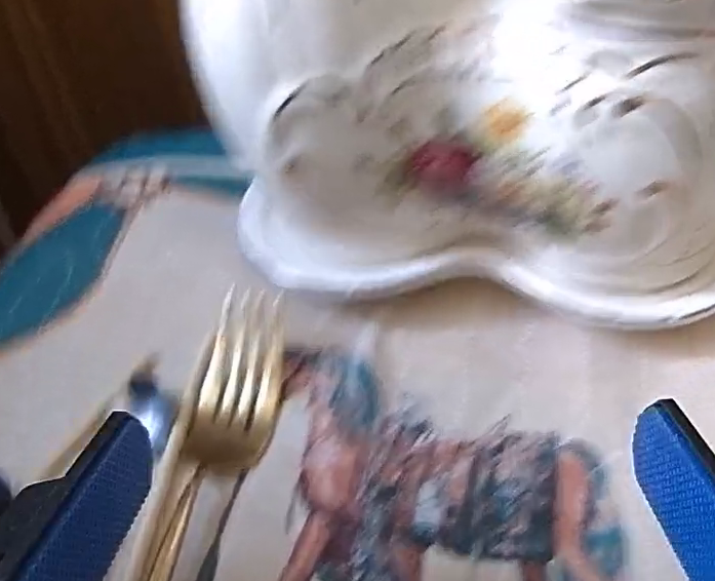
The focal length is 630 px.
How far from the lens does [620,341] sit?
0.620 feet

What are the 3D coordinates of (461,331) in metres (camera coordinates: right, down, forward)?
(0.034, 0.013, 0.205)

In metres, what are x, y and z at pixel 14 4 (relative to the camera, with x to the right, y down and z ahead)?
(-0.282, -0.223, 0.419)

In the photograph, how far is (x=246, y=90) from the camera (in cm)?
15.9

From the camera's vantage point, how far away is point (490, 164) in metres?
0.16

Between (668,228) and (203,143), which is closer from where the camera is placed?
(668,228)

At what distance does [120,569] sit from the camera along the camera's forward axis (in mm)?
161

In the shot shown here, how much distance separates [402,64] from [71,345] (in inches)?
6.55

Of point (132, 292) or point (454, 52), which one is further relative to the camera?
point (132, 292)

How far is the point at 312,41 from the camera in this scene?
143 millimetres

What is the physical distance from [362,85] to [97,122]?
0.42 meters

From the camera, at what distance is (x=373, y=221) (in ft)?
0.62

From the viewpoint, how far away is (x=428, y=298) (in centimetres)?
21.8

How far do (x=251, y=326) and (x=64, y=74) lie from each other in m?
0.37

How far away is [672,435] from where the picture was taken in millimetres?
96

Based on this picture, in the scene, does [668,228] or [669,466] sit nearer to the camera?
[669,466]

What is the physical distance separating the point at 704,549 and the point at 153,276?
0.22 metres

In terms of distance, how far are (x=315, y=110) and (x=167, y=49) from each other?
1.126 feet

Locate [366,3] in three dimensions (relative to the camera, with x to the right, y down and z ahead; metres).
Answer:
(0.002, -0.067, 0.138)

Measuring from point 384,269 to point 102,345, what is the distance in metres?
0.11

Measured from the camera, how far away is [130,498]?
10.3cm

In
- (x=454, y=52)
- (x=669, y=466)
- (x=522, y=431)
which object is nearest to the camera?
(x=669, y=466)

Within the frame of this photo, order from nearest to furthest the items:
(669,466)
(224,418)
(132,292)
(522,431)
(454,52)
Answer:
(669,466), (454,52), (522,431), (224,418), (132,292)
